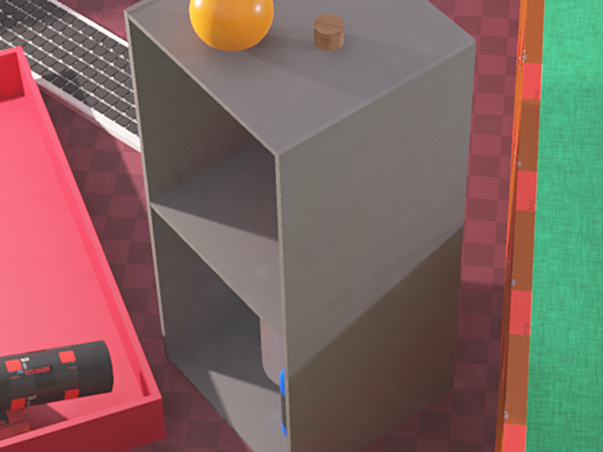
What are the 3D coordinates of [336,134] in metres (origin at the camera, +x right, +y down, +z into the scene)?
(0.032, -0.083, 1.749)

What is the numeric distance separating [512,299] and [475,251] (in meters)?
0.449

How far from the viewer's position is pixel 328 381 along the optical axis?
2.016 meters

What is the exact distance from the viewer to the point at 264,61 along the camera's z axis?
1.792 metres

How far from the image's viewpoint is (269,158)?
2.079 metres

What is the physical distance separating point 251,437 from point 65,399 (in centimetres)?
21.1

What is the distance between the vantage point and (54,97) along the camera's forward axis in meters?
2.529

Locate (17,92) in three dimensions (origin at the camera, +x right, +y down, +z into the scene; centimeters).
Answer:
(-37.2, -17.5, 253.7)

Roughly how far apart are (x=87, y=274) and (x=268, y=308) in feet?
1.472

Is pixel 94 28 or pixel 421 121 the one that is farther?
pixel 94 28

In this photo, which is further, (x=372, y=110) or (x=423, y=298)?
(x=423, y=298)

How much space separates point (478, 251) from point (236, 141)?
0.413 m

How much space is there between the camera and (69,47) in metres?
2.572

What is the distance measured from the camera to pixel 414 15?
183.0 cm

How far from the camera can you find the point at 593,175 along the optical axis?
3.525 metres

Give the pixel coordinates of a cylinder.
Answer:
(329, 32)

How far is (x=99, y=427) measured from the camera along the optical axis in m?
2.116

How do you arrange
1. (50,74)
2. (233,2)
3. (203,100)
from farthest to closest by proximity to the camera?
1. (50,74)
2. (203,100)
3. (233,2)
